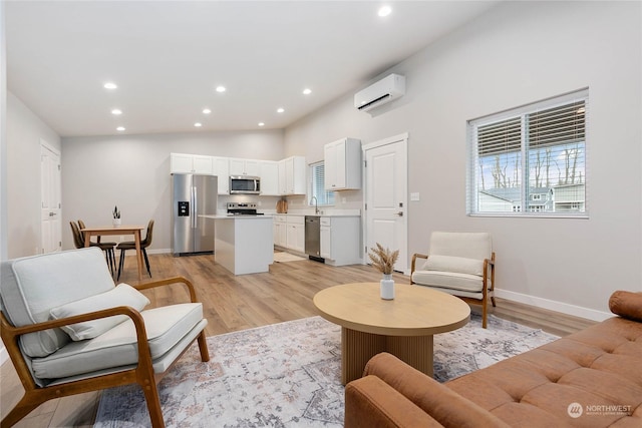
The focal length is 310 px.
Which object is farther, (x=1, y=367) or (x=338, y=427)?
(x=1, y=367)

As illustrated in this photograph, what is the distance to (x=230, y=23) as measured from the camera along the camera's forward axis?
11.0 ft

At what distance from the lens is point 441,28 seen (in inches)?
152

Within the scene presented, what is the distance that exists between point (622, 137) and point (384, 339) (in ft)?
8.68

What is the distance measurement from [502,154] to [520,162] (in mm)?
233

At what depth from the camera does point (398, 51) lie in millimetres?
4363

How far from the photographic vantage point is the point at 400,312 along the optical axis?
5.82 ft

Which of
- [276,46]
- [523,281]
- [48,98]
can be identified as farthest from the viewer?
[48,98]

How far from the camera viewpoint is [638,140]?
250 cm

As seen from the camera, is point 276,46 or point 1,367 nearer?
point 1,367

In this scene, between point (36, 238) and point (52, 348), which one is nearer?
point (52, 348)

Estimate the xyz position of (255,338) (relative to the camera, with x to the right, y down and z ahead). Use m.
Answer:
(-0.52, 0.98, 2.44)

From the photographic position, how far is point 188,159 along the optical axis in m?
7.20

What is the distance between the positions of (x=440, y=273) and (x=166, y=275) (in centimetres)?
402

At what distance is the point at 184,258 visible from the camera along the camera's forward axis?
6621mm

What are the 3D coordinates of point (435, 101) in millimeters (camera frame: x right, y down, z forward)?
(1553, -1519, 4199)

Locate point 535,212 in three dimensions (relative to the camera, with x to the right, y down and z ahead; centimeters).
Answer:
(226, -1, 327)

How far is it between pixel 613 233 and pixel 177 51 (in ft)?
16.1

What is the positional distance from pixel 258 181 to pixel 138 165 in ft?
9.03

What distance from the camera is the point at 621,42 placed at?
2.60 metres

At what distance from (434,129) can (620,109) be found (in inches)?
74.6

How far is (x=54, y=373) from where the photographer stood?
1.36 metres

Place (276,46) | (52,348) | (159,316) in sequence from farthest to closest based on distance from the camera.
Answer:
(276,46)
(159,316)
(52,348)
